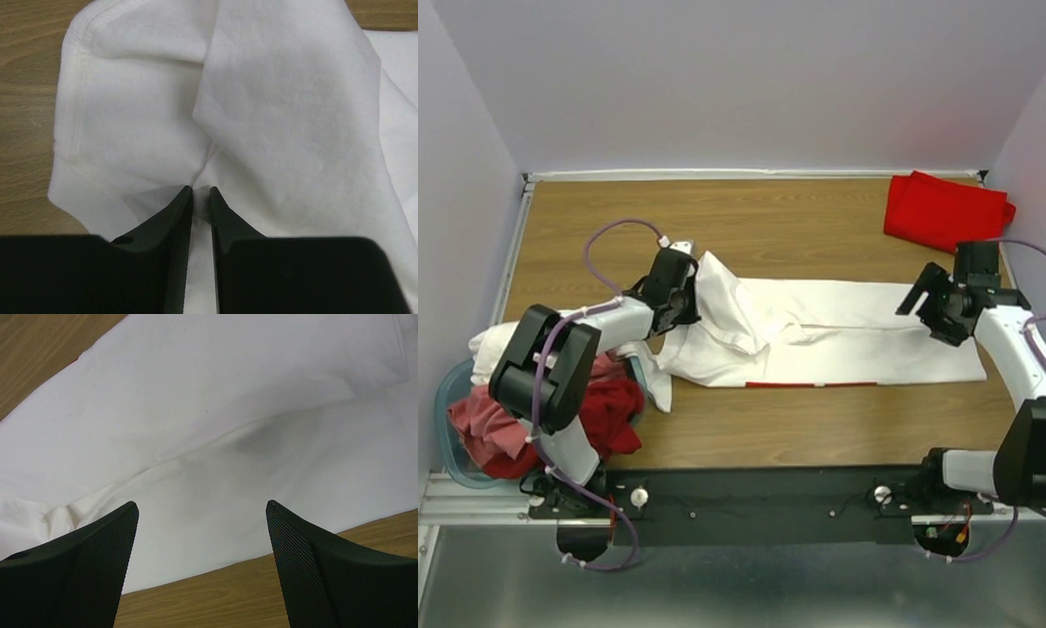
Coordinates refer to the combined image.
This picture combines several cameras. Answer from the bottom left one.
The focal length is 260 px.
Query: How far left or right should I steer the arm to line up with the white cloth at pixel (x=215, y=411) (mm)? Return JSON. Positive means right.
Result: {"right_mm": 10}
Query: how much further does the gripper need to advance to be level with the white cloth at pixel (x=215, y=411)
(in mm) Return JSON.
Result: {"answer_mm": 93}
